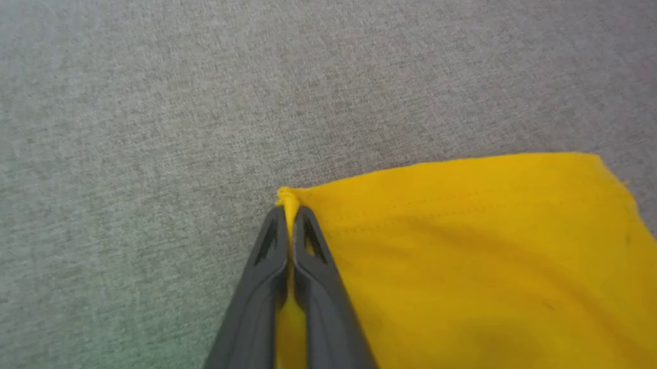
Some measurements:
The estimated depth of the surface at x=14, y=70 from the camera is 11.6 cm.
Between the surface at x=182, y=225 and the surface at x=233, y=55, the object deeper in the scene is the surface at x=233, y=55.
The distance between the camera and the surface at x=69, y=237 comes out to 9.6 cm.
The distance of the surface at x=590, y=126 from the surface at x=14, y=70 is about 24.6 cm.
Seen from the camera, the surface at x=590, y=126 lies at a depth of 14.1 cm.
The segment joining the surface at x=233, y=55 and the surface at x=182, y=225 has a length of 7.6 cm.
